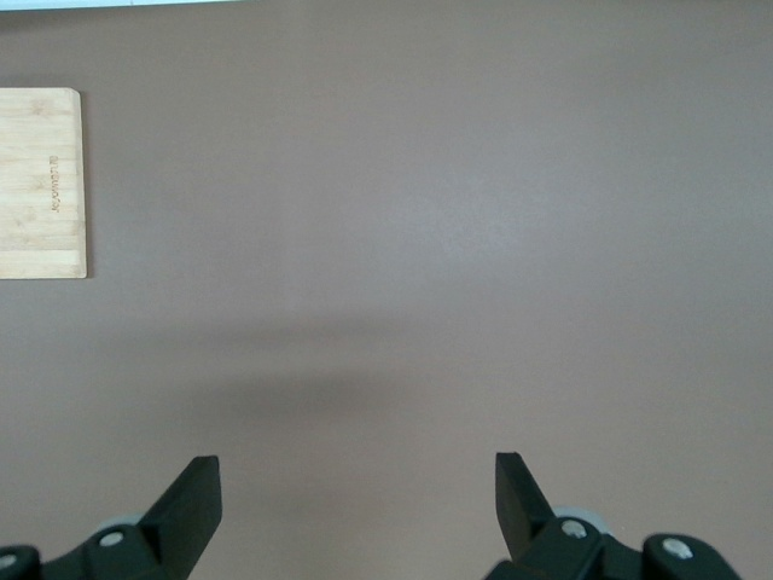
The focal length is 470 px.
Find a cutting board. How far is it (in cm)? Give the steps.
Pixel: (41, 135)
Edge pixels: (43, 88), (43, 277)
Span in pixels = 277 - 88 = 189 px
Physical span ≈ 23.7 cm
Distance = focal length * physical span / span in pixels = 470 * 23.7 / 189 = 58.9 cm
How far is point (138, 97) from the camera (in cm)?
59.2
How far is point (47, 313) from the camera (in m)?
0.609
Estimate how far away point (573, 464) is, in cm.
60.8
